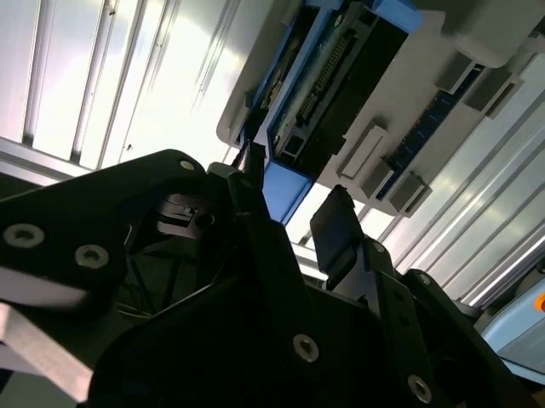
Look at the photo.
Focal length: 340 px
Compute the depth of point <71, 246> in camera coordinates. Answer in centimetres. 6.6 cm
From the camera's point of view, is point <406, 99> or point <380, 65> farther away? point <406, 99>
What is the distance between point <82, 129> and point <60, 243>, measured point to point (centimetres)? 26.6 cm
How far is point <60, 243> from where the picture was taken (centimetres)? 6.6 cm
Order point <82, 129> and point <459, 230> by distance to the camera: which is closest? point <82, 129>
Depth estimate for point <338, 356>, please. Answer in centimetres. 7.5 cm
